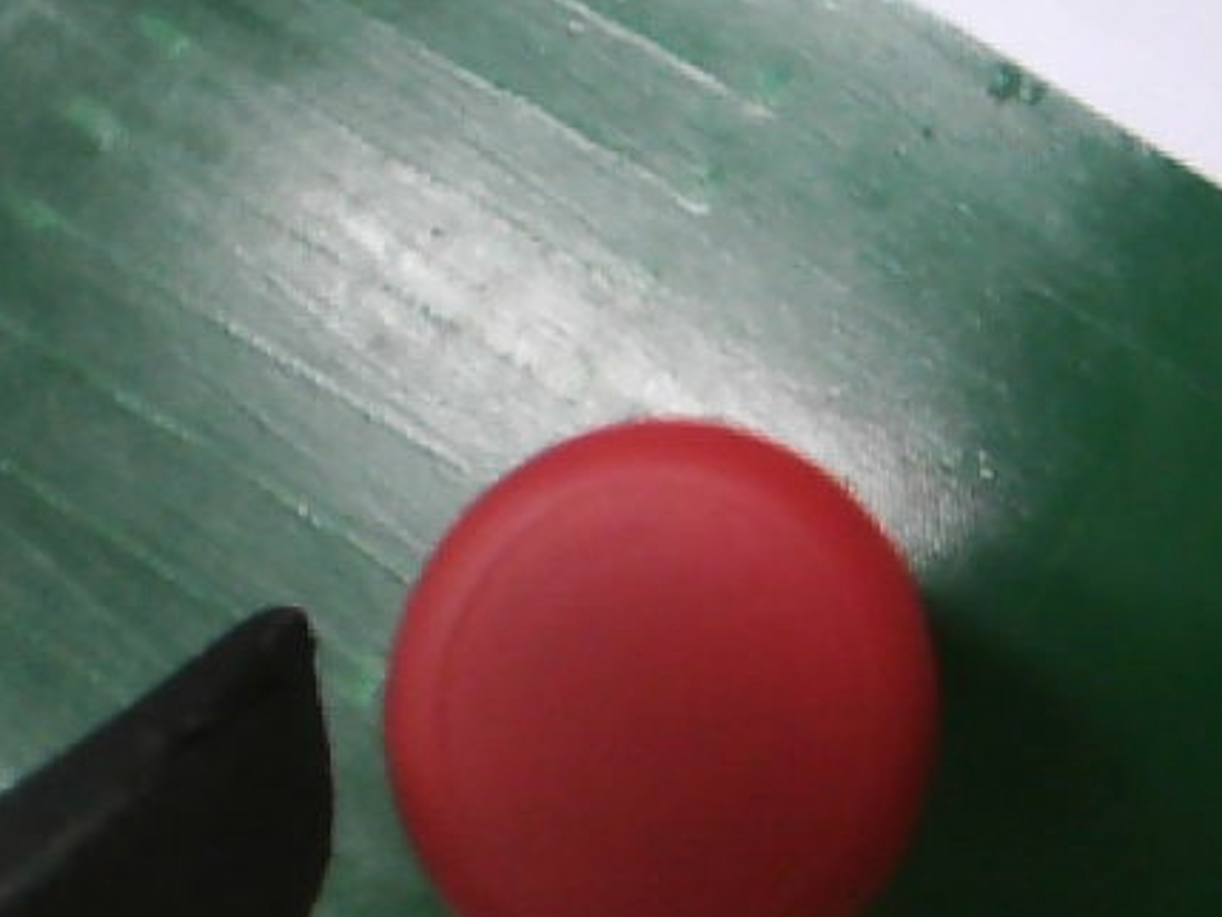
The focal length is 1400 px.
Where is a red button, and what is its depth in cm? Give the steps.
Position in the image: (665, 662)
Edge pixels: (459, 914), (862, 512)
Span in pixels = √((862 − 459)² + (914 − 512)²) = 569 px
Physical span ≈ 4.3 cm
Distance from the camera = focal length × physical span / span in pixels = 1400 × 4.3 / 569 = 10.6 cm
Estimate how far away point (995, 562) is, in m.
0.169
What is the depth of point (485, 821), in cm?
10.5
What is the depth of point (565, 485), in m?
0.111
